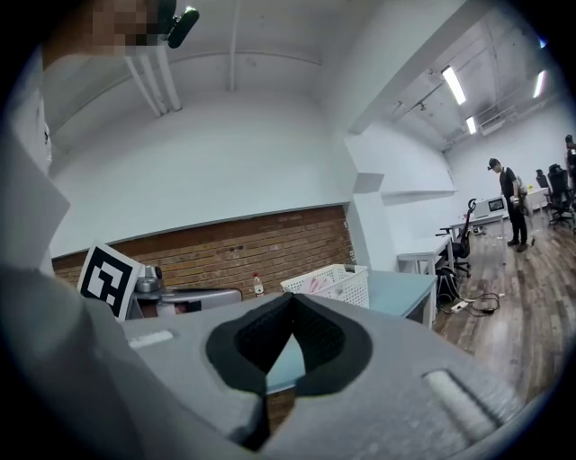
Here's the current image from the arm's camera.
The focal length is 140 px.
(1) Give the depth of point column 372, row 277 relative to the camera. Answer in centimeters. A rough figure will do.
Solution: About 92 centimeters.
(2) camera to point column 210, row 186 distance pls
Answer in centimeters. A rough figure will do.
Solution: About 96 centimeters.
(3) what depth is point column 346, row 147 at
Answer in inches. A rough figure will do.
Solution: About 46 inches.
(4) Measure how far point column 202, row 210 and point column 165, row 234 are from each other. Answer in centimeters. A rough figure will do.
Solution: About 44 centimeters.
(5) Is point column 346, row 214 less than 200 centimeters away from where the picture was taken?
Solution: Yes.
